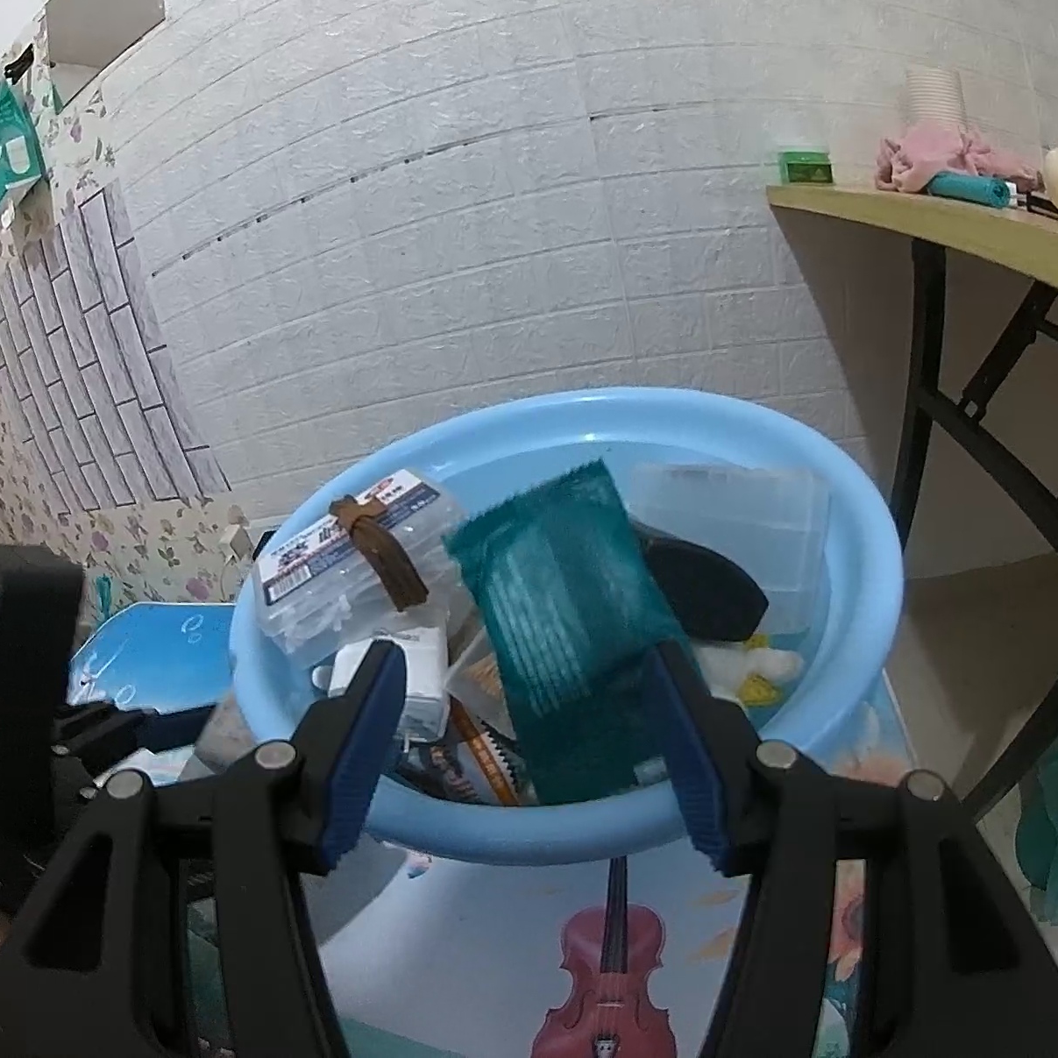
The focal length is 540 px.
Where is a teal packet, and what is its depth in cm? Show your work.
Position in the image: (572, 605)
Edge pixels: (499, 667), (668, 605)
Size in pixels = sqrt((668 - 499)**2 + (667 - 605)**2) = 180 px
True size ~ 4.6 cm
Distance from the camera = focal length * true size / size in pixels = 540 * 4.6 / 180 = 13.8 cm
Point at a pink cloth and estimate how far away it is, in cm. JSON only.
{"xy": [918, 158], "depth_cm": 32.1}
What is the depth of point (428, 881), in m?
0.17
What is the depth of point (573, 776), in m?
0.12
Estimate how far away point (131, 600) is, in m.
1.10
